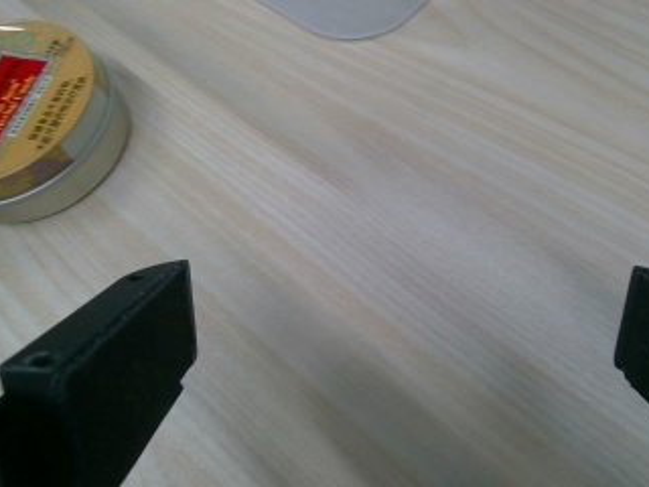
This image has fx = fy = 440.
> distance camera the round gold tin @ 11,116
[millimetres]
146 mm.
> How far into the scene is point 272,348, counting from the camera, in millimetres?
131 mm.
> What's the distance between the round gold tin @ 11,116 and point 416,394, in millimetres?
151 mm.
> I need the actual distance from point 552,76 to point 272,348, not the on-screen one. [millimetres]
137 mm.
